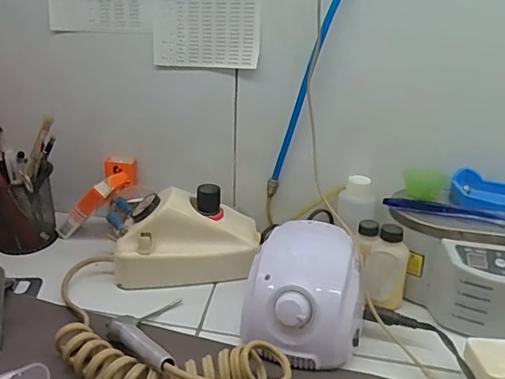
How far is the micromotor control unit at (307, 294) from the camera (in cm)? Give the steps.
Edge pixels: (302, 219), (302, 368)
Physical size ≈ 14.5 cm
Apparent size = 368 - 219 = 149 px
Focal length ≈ 460 px
Depth = focal length · physical size / apparent size = 460 · 14.5 / 149 = 44.8 cm
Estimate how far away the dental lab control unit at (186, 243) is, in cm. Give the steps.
Edge pixels: (116, 240), (259, 240)
Physical size ≈ 16.7 cm
Apparent size = 259 - 116 = 143 px
Depth = focal length · physical size / apparent size = 460 · 16.7 / 143 = 53.7 cm
